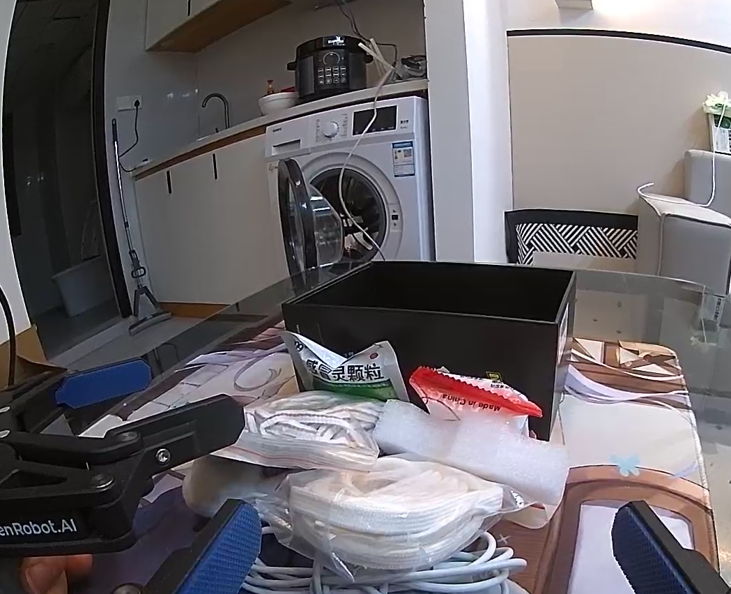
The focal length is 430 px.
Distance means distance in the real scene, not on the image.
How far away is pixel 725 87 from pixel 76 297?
4045 mm

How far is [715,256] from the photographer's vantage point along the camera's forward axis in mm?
705

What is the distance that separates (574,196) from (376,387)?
5.269ft

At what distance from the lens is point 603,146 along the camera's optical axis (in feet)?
4.637

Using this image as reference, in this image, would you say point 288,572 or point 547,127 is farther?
point 547,127

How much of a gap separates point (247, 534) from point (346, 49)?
1633mm

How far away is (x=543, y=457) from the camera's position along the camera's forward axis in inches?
6.21

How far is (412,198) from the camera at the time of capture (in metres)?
1.293

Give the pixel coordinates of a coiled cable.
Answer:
[388, 583]

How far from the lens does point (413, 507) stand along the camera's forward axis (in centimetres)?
12.2

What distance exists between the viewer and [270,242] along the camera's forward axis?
1.776m

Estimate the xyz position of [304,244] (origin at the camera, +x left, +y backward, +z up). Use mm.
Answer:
(166, -1156, 146)

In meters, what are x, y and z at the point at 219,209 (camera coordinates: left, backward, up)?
(0.678, -1.877, 0.422)

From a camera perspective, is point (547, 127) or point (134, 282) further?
point (134, 282)

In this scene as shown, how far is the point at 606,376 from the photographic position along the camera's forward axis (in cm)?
27.8

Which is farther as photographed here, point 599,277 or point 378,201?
point 378,201

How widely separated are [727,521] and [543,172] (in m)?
1.667

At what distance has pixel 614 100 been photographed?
4.370ft
